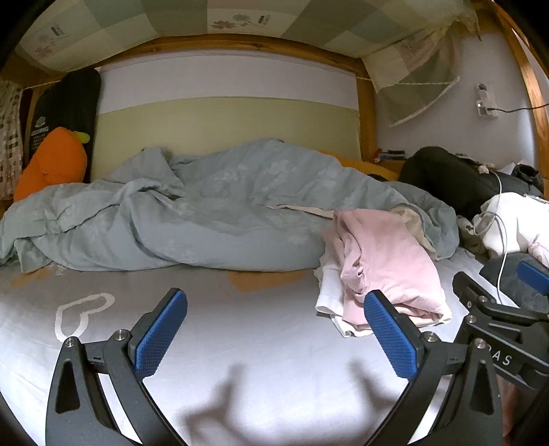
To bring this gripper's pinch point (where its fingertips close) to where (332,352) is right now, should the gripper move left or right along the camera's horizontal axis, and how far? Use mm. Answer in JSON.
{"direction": "right", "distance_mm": 60}

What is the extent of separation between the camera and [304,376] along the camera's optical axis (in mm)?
155

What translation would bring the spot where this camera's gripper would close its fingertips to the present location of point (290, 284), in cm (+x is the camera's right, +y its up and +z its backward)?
(2.7, -5.3, -19.7)

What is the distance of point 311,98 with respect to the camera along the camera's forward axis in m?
0.960

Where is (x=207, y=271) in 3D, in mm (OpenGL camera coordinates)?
(-121, -78, -371)

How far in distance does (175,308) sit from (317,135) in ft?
3.636

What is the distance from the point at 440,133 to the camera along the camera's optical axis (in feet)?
2.089

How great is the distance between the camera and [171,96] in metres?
0.758

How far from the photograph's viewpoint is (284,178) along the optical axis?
2.034ft

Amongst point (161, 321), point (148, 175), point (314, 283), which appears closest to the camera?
point (161, 321)

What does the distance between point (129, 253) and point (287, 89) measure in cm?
101.7

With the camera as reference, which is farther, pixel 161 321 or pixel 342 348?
pixel 342 348

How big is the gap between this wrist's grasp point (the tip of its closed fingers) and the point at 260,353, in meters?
0.108

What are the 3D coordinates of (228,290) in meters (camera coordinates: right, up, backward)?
(-0.069, -0.094, -0.310)

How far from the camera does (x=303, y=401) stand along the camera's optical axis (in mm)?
127

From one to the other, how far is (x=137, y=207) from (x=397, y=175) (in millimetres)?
962

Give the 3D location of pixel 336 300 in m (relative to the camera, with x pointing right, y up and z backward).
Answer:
(0.073, -0.082, -0.226)

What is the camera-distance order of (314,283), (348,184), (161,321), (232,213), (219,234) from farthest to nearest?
(348,184), (232,213), (219,234), (314,283), (161,321)

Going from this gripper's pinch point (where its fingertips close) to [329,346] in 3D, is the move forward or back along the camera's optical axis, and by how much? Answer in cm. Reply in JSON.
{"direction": "forward", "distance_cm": 6.0}

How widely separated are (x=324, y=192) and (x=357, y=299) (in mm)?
368

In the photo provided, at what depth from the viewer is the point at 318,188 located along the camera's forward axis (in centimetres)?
54.1

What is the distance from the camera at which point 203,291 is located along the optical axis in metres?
0.307

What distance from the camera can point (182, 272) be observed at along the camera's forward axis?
0.364m

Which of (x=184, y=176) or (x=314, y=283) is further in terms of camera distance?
(x=184, y=176)

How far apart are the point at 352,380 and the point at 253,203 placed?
1.590ft

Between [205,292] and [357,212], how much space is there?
0.868 ft

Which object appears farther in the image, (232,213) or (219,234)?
(232,213)
